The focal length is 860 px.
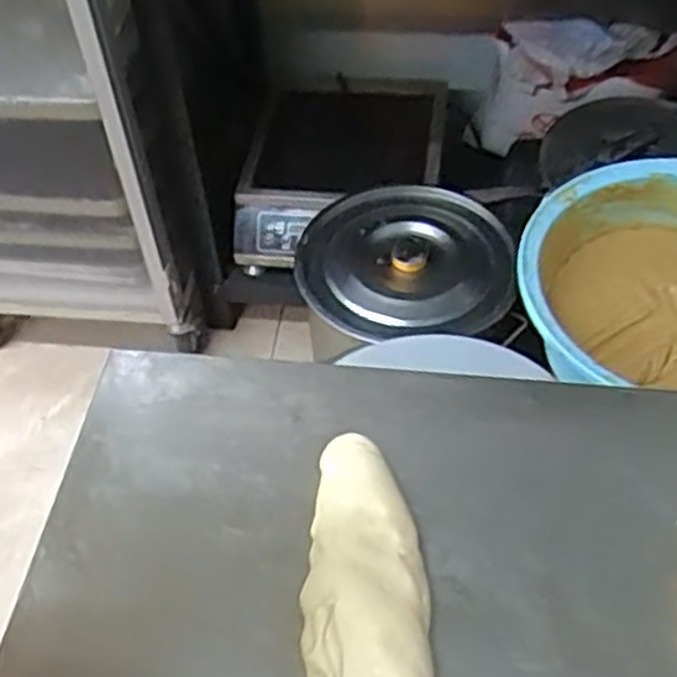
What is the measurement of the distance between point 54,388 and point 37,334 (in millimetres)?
149

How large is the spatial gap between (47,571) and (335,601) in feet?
0.520

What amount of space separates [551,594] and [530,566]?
0.70 inches

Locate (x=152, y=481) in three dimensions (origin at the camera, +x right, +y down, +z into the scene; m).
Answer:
(-0.107, 0.082, 0.492)

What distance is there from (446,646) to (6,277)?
51.56 inches

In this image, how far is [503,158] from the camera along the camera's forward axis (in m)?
1.739

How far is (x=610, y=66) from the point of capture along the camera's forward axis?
60.52 inches

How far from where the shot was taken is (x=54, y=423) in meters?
1.545

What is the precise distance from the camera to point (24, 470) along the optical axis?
4.786 feet

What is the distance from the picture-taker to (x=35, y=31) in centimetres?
128.1

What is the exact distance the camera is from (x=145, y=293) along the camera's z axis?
4.916 feet

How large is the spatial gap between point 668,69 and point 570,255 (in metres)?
0.716

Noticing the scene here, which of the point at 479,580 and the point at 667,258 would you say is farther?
the point at 667,258

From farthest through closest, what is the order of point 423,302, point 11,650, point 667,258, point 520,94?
point 520,94
point 423,302
point 667,258
point 11,650

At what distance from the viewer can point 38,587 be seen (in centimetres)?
44.2

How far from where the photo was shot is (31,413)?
1553 millimetres

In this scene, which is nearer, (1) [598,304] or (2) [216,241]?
(1) [598,304]

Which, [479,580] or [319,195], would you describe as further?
[319,195]

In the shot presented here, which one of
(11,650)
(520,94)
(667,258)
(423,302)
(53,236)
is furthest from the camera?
(520,94)

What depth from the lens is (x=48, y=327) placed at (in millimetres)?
1695

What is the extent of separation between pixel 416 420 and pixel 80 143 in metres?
0.957

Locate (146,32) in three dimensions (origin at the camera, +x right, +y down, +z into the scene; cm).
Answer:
(-29.1, -46.4, 130.3)

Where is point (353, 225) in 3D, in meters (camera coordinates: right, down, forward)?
(0.024, -0.172, 1.302)
